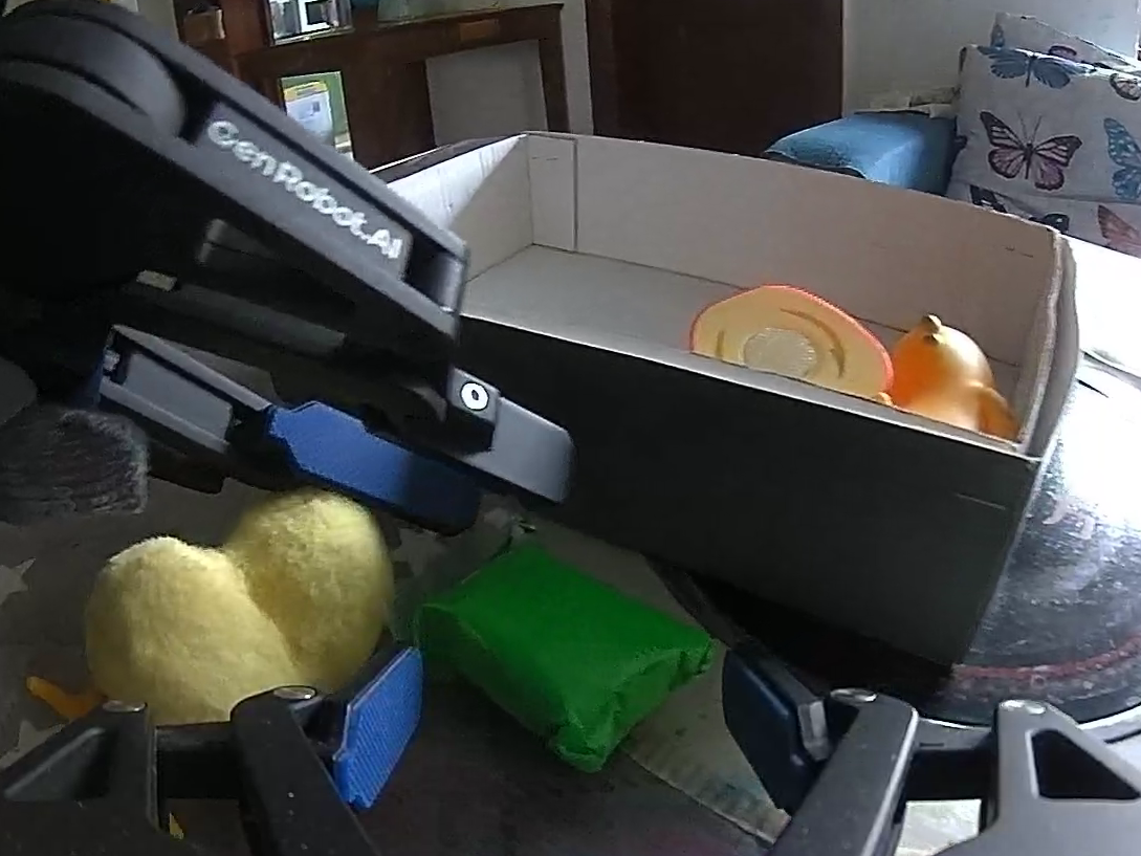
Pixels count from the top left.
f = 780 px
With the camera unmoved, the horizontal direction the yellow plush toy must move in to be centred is right.
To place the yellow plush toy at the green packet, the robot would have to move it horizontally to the right in the image.
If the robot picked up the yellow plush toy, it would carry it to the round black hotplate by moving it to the right in the frame.
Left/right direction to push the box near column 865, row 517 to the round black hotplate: right.
